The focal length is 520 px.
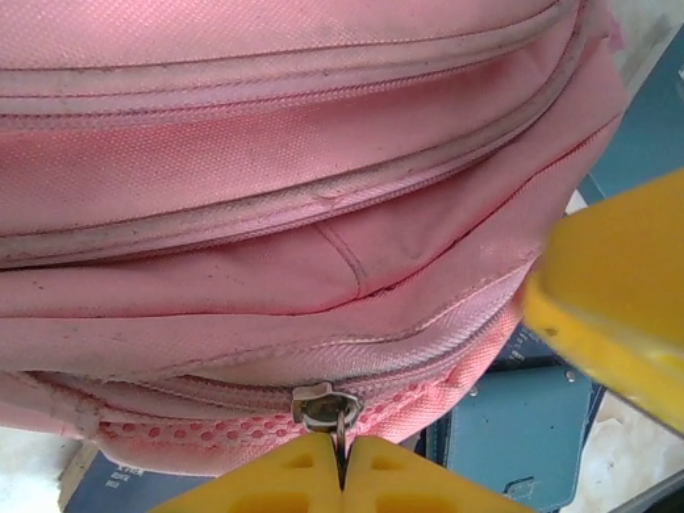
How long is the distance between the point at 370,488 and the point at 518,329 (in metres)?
0.234

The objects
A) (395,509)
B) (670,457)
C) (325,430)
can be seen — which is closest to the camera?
(395,509)

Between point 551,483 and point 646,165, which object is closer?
point 551,483

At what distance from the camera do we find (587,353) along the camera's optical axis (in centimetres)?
12.2

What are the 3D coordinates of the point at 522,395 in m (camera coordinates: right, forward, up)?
(0.093, 0.263, -0.071)

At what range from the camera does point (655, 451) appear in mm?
370

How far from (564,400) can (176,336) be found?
246 mm

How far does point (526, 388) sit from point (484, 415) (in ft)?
0.105

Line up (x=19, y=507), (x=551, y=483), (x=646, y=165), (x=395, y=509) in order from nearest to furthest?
(x=395, y=509) < (x=19, y=507) < (x=551, y=483) < (x=646, y=165)

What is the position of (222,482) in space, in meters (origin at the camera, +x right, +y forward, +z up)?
(-0.017, 0.072, -0.032)

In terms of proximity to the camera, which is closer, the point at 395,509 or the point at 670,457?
the point at 395,509

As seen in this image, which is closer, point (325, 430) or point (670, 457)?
point (325, 430)

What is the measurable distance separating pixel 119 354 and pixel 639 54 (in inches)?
15.16

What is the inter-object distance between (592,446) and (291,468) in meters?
0.325

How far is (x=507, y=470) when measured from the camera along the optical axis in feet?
0.858

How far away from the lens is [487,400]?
252 millimetres

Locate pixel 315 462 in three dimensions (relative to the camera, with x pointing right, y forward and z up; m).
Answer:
(-0.004, 0.080, -0.032)

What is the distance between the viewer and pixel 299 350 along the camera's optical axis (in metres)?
0.097

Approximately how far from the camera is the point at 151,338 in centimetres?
9.3

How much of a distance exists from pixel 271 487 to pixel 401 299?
49 millimetres

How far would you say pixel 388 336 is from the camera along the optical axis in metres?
0.102

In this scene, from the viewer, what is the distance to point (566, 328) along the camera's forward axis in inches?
4.75

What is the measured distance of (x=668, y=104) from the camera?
1.122ft
